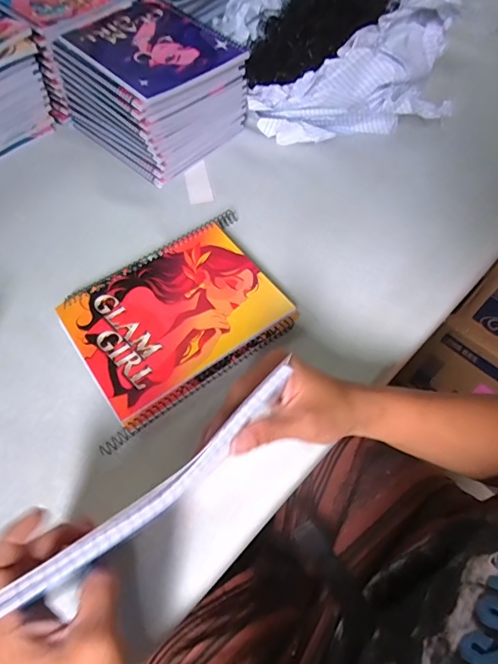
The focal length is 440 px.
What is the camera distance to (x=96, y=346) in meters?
0.415

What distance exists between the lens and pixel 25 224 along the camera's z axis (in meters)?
0.527

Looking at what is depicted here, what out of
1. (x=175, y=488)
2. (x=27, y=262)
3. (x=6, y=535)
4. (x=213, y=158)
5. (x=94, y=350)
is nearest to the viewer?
(x=175, y=488)

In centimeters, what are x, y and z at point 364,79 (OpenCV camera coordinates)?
(14.0, -30.7, 52.5)

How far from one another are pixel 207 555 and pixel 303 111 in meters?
0.513

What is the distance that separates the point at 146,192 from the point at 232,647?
514mm

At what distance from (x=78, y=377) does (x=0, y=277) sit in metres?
0.166

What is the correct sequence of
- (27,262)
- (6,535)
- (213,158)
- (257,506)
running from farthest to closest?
(213,158) > (27,262) > (257,506) > (6,535)

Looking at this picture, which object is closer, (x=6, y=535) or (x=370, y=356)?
(x=6, y=535)

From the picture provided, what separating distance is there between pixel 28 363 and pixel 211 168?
332 millimetres

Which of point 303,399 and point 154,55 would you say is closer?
point 303,399

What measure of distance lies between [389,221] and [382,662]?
43.7 cm

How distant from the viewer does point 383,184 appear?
1.839 feet

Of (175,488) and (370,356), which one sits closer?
(175,488)

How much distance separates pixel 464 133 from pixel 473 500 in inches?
17.90

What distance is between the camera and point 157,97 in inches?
18.07

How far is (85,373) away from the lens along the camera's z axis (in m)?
0.412

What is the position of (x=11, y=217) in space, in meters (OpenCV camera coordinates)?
(-0.302, -0.146, 0.538)

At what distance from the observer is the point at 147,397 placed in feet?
1.287

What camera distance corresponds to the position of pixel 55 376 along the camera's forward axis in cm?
41.5

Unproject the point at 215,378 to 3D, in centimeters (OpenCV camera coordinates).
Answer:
(-3.1, 4.4, 41.1)

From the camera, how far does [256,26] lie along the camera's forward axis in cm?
60.0

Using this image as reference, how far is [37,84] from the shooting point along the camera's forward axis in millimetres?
572
